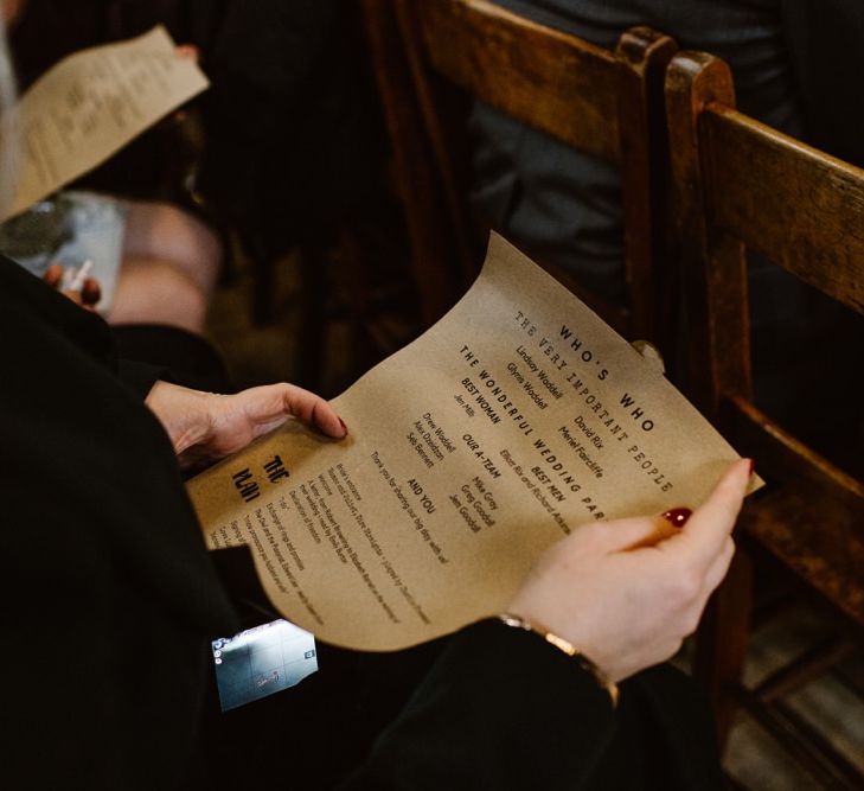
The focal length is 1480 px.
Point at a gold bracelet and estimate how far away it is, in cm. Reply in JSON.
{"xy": [565, 649], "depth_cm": 69.6}
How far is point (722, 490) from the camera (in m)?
0.698
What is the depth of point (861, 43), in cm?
92.1
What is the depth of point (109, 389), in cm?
68.5
